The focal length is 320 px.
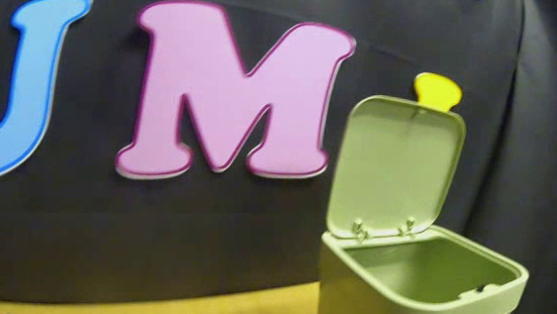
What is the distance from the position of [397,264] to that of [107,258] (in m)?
0.468

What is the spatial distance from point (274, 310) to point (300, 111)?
441mm

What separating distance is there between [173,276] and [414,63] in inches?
27.03

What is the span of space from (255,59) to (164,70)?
142 mm

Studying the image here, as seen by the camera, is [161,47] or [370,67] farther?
[370,67]

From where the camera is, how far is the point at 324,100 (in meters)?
0.550

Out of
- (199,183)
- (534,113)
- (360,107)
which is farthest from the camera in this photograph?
(534,113)

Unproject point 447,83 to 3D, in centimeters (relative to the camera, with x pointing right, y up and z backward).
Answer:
(39.0, 21.7, -66.6)

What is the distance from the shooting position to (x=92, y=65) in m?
0.377

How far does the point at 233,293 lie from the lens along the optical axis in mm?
598

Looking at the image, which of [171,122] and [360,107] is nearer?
[360,107]

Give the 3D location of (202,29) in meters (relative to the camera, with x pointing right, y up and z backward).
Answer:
(-0.119, 0.221, -0.435)

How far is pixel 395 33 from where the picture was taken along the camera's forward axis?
0.592m

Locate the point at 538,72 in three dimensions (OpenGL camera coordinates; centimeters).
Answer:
(74.9, 34.2, -69.1)

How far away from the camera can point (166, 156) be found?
1.480 ft

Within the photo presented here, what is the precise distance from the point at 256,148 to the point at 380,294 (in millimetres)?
338

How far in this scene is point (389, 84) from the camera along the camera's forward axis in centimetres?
60.7

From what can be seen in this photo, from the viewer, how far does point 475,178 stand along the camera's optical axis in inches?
31.49

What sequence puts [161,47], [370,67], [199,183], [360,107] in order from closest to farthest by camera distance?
[360,107], [161,47], [199,183], [370,67]

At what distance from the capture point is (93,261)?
0.443 metres

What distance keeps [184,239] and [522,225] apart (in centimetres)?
87.5

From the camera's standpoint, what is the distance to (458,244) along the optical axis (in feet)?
1.165

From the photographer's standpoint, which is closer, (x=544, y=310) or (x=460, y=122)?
(x=460, y=122)
